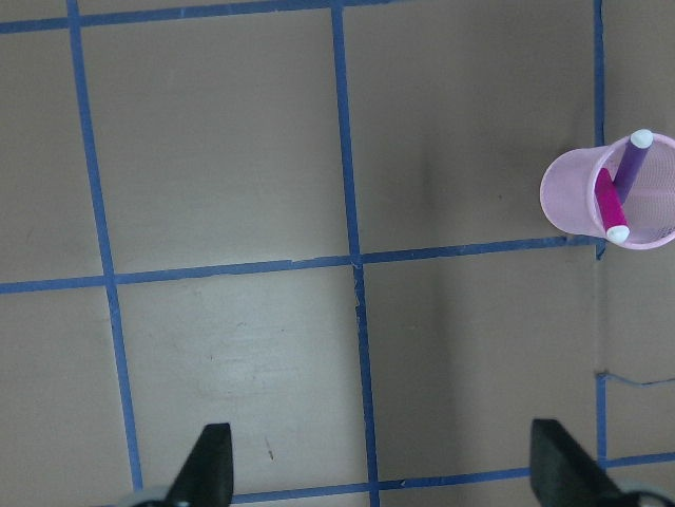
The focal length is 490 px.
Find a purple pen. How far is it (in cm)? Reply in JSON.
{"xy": [640, 139], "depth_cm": 35.1}
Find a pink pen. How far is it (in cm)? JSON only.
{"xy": [615, 224], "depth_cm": 36.8}
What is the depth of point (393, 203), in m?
0.474
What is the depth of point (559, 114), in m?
0.464
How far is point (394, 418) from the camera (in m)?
0.509
